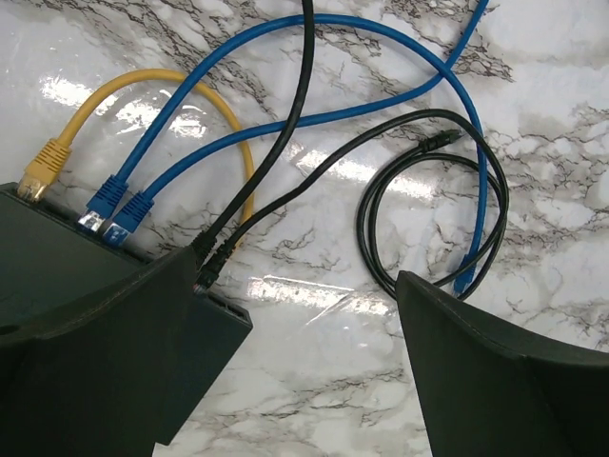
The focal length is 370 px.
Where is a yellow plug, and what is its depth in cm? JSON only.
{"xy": [43, 170], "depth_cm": 19.2}
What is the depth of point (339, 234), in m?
0.28
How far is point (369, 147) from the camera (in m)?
0.27
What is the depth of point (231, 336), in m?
0.23
